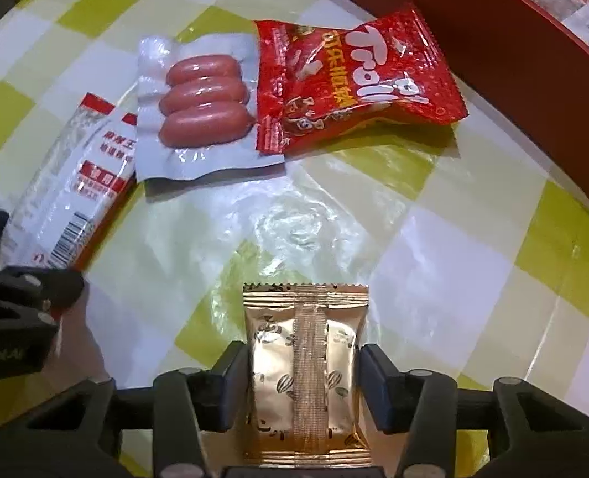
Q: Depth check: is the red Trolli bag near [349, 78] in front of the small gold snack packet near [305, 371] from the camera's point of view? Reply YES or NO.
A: NO
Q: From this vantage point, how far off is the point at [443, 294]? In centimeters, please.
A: Roughly 16 cm.
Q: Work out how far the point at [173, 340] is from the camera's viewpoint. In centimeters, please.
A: Depth: 16 cm.
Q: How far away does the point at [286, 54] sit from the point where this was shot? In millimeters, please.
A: Its depth is about 180 mm.
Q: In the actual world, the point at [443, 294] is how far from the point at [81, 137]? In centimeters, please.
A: About 19 cm, straight-line.
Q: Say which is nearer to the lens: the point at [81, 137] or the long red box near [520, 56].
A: That would be the long red box near [520, 56].
